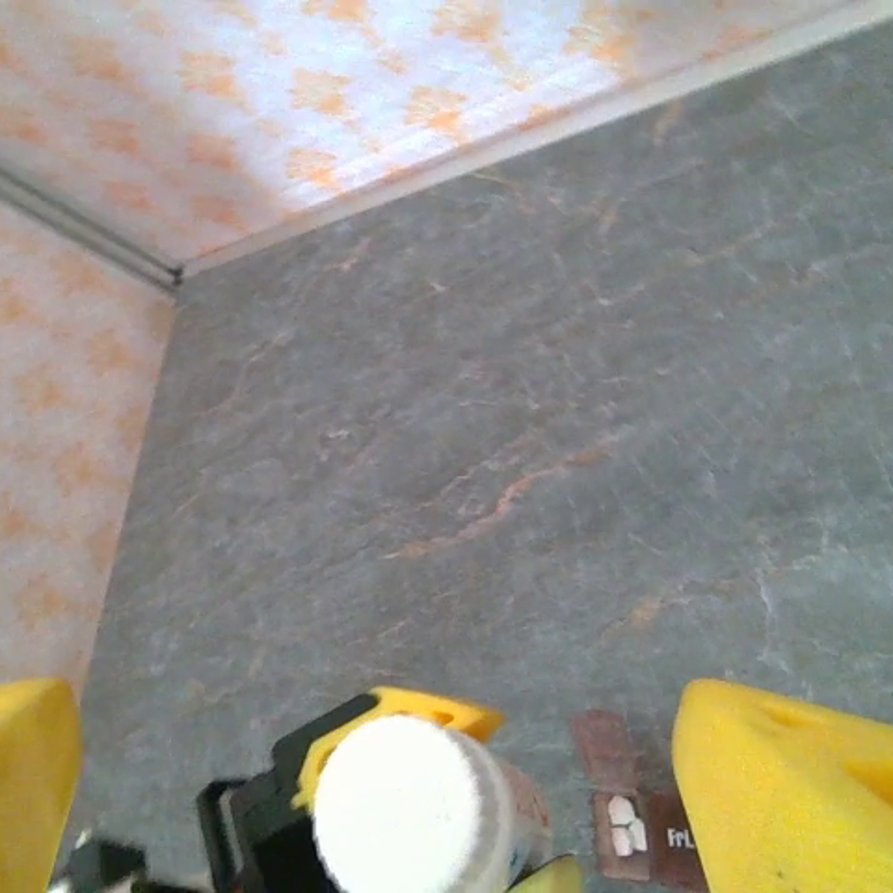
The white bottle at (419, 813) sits 3.2 inches from the gripper's fingertips.
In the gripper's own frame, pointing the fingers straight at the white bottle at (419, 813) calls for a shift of 0.4 inches to the right and 2.8 inches down.
